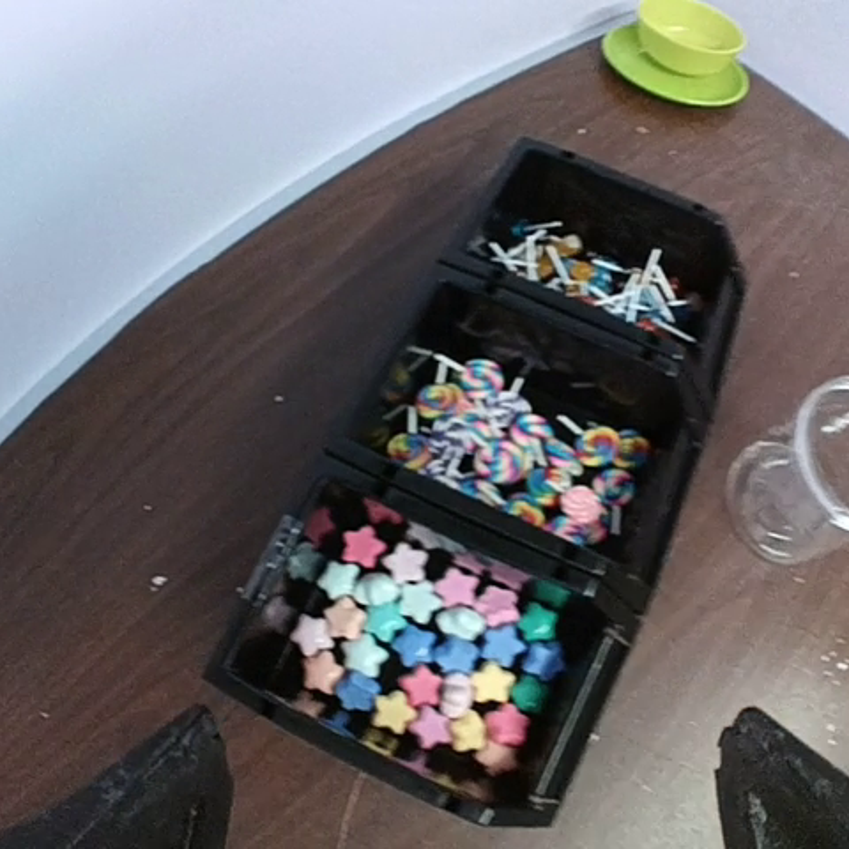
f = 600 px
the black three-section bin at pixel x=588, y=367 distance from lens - 329 mm
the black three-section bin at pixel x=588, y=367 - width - 177 mm
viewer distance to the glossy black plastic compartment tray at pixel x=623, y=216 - 365 mm
